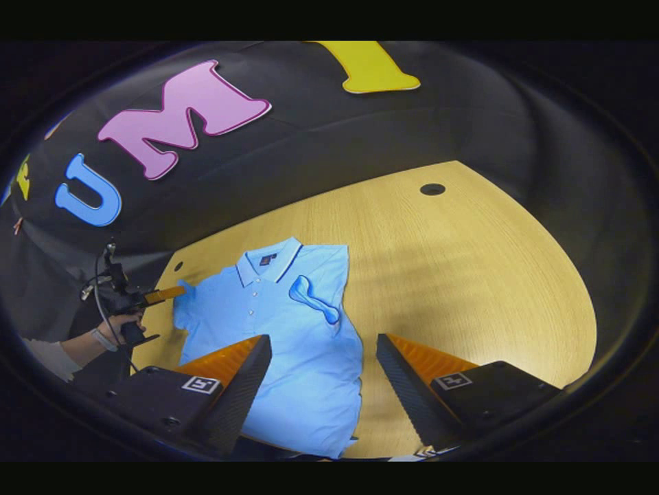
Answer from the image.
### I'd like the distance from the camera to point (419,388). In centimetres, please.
7.5 centimetres

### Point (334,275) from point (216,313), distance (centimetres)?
26.6 centimetres

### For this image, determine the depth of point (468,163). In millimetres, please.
567 millimetres

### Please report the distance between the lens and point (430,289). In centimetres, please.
30.0 centimetres

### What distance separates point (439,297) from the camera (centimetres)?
28.4 centimetres

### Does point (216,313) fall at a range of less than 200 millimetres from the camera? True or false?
False

